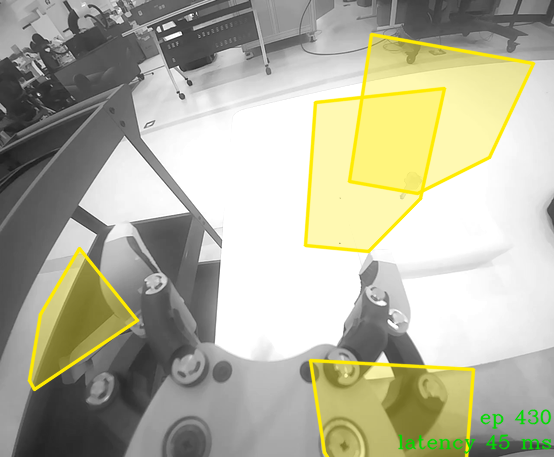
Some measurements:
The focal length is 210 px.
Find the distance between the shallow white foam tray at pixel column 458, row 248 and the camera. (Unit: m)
0.23m

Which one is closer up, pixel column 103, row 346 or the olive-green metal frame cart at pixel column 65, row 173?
The olive-green metal frame cart at pixel column 65, row 173

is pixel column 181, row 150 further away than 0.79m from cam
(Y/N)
Y

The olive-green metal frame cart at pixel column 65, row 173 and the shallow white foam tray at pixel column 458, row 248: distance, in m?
0.51m

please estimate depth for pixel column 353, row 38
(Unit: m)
2.44m

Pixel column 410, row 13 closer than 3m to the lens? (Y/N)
Y

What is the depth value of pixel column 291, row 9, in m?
2.43m

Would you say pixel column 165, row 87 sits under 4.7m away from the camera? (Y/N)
Y

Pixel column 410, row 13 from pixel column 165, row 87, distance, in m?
3.18m

